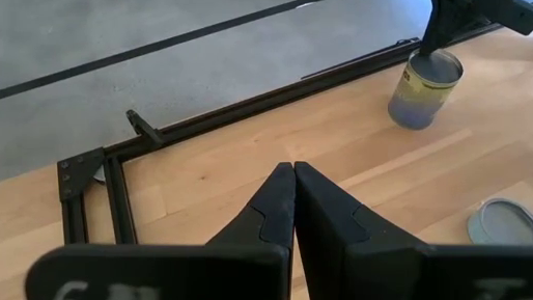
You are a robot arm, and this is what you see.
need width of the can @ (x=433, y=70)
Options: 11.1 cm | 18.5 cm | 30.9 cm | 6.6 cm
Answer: 6.6 cm
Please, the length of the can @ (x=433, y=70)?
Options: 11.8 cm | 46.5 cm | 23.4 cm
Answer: 11.8 cm
